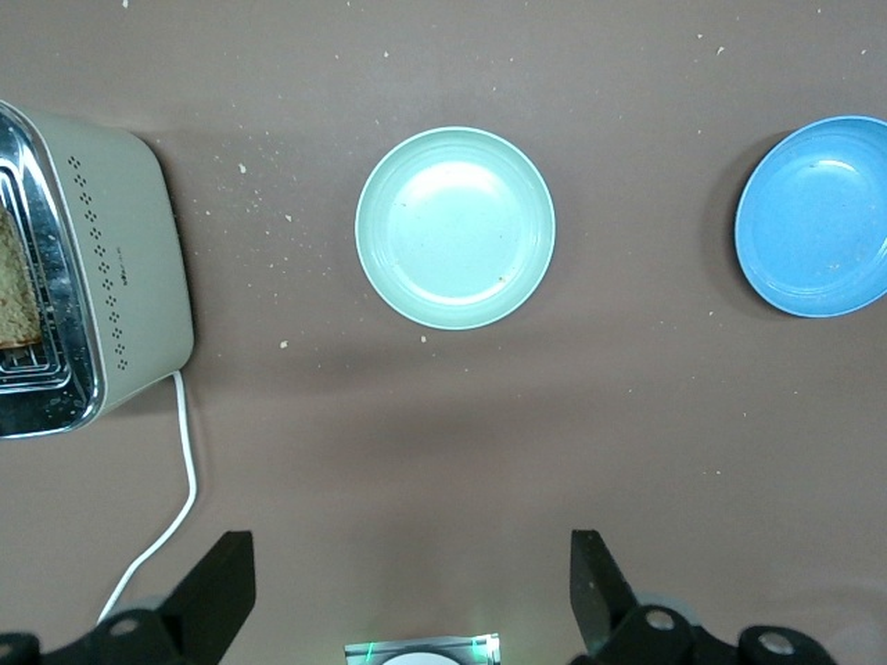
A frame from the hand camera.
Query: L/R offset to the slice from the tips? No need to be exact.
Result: 304 mm left
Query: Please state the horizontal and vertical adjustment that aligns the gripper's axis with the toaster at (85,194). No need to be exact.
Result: 263 mm left / 149 mm up
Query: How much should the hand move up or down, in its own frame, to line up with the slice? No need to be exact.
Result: 57 mm up
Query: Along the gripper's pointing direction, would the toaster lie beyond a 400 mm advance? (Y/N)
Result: N
